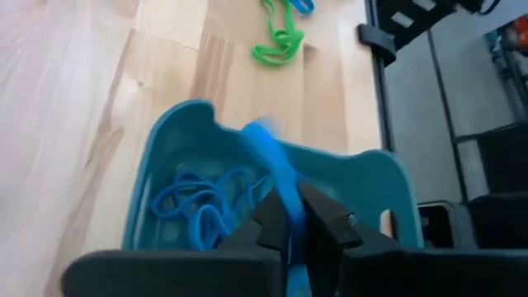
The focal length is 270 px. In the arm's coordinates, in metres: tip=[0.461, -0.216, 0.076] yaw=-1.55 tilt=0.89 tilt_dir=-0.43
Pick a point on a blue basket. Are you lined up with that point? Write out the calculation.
Blue basket: pixel (193, 144)
Going straight down, the gripper lands at: (236, 219)
Error right in the picture: about -0.032 m
Error up in the picture: about 0.037 m
Picture right, in the arm's axes = (cos(yaw), sin(yaw)) = (cos(-1.55), sin(-1.55)) = (0.021, -1.000)
Picture up, in the arm's axes = (-sin(yaw), cos(yaw)) = (1.000, 0.021)
Move = error right * picture right + error up * picture up = -0.032 * (0.021, -1.000) + 0.037 * (1.000, 0.021) = (0.036, 0.033) m
New position = tip + move = (0.461, -0.216) + (0.036, 0.033) = (0.497, -0.183) m
Length of the move = sqrt(0.036^2 + 0.033^2) = 0.049 m
Lined up (within 0.02 m)? 0.049 >= 0.02, so no
